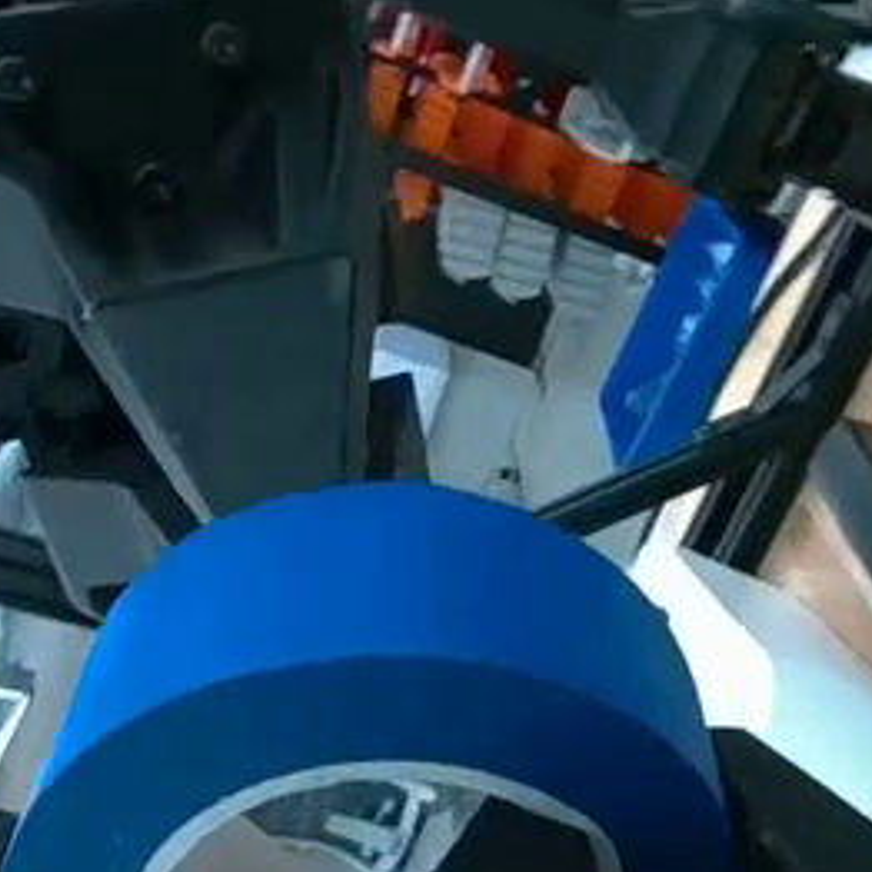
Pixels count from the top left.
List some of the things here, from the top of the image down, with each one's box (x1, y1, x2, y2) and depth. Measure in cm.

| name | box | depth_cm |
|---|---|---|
| white plastic object | [436, 186, 509, 286] | 256.7 |
| blue plastic bin | [599, 200, 782, 469] | 228.2 |
| white plastic object | [489, 213, 559, 303] | 259.8 |
| white plastic object | [549, 236, 619, 323] | 274.5 |

